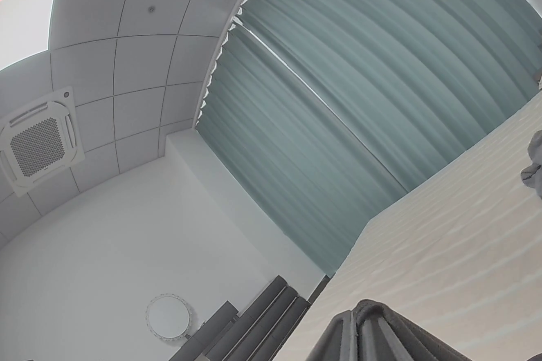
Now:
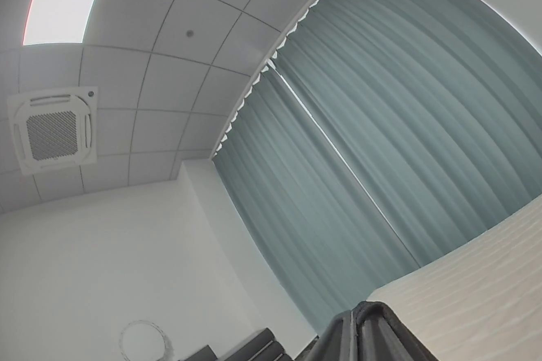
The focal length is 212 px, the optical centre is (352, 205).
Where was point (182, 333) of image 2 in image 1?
[201, 297]
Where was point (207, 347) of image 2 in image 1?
[227, 303]
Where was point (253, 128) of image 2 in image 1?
[231, 88]
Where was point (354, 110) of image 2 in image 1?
[328, 52]
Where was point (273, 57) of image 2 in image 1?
[239, 13]
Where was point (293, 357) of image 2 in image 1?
[307, 298]
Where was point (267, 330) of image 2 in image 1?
[279, 277]
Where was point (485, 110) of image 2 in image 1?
[457, 39]
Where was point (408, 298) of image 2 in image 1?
[397, 218]
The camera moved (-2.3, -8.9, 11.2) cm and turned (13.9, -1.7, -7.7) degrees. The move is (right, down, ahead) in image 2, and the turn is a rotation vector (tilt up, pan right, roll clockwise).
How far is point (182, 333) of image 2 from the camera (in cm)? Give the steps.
In image 1: (201, 297)
Lens distortion: too large to triangulate
Estimated depth: about 161.4 cm
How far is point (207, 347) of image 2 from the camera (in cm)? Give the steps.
In image 1: (227, 303)
Lens distortion: too large to triangulate
Estimated depth: about 148.9 cm
